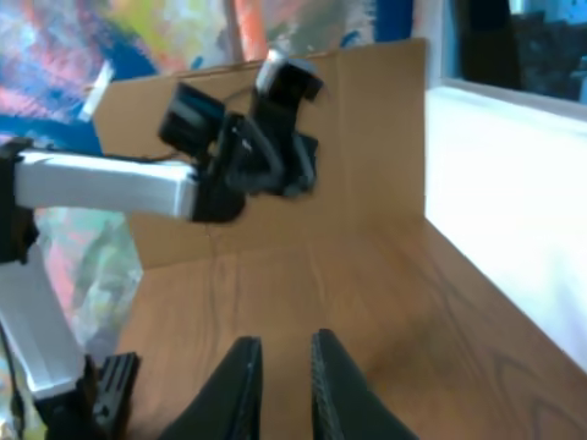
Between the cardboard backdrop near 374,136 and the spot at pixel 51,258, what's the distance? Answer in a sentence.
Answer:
I get 36.2 inches.
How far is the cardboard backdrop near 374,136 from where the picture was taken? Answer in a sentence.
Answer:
The camera is 40.1 inches from the cardboard backdrop near 374,136.
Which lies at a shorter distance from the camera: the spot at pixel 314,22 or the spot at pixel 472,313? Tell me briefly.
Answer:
The spot at pixel 472,313.
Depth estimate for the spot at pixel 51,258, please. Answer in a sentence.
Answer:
I'd say 41.6 inches.
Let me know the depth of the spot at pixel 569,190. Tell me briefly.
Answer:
22.8 inches from the camera.
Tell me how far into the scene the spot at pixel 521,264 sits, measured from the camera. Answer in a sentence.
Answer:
The camera is 28.6 inches from the spot at pixel 521,264.
